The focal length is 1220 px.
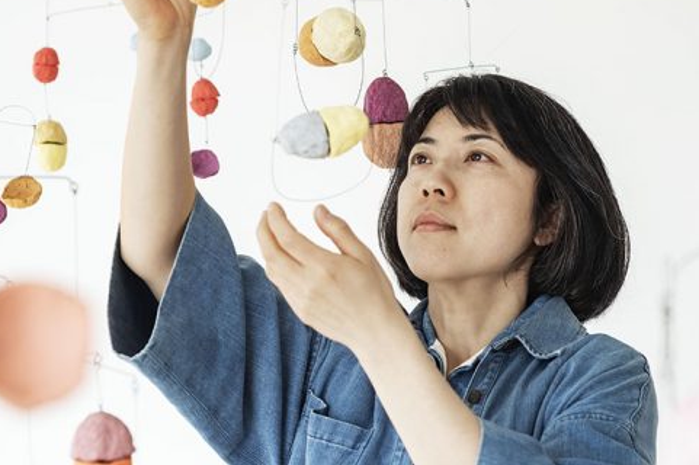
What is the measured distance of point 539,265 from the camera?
0.88 metres

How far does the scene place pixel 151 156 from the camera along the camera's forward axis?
750 millimetres

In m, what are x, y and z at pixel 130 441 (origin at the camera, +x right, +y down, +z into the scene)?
(-0.13, 0.13, 0.73)

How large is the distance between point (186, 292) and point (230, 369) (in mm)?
71

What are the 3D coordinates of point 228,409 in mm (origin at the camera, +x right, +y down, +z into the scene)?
(-82, 120, 831)

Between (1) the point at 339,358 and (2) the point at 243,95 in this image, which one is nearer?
(1) the point at 339,358

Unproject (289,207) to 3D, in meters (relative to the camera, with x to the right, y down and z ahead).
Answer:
(-0.07, -0.03, 1.39)

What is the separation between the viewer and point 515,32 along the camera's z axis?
4.44 feet

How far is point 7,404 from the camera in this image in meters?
1.33

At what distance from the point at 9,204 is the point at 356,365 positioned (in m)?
0.36

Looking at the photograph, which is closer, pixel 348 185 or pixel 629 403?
pixel 629 403

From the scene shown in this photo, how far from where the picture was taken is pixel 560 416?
28.3 inches

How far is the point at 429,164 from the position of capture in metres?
0.84

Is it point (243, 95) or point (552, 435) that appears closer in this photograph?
point (552, 435)

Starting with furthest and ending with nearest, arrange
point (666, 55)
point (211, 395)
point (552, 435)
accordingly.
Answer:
point (666, 55), point (211, 395), point (552, 435)

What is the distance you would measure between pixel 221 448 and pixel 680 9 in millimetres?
783

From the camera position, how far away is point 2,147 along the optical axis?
1386mm

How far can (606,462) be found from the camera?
26.2 inches

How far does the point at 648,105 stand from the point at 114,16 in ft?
2.01

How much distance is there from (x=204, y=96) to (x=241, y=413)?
0.90 ft

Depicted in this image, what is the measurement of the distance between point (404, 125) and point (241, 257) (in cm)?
16

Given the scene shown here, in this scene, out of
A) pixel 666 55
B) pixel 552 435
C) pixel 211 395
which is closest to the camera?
pixel 552 435

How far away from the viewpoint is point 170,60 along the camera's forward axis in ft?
2.41
